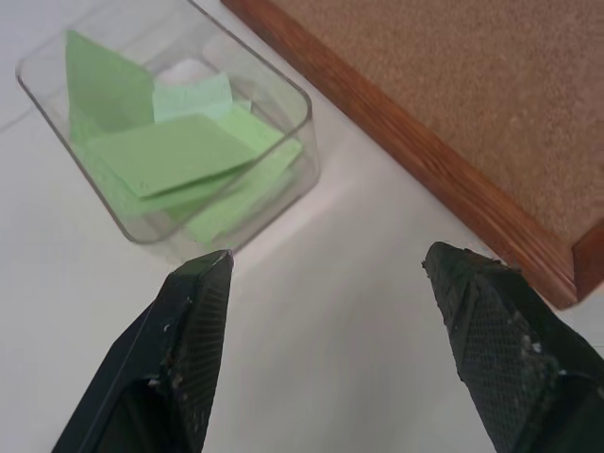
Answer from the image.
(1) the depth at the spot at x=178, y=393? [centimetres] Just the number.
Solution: 6.2
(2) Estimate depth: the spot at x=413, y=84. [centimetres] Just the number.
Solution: 22.4
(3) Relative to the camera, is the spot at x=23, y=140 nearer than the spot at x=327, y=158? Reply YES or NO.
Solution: NO
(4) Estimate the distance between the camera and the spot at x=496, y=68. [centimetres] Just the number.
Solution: 21.7
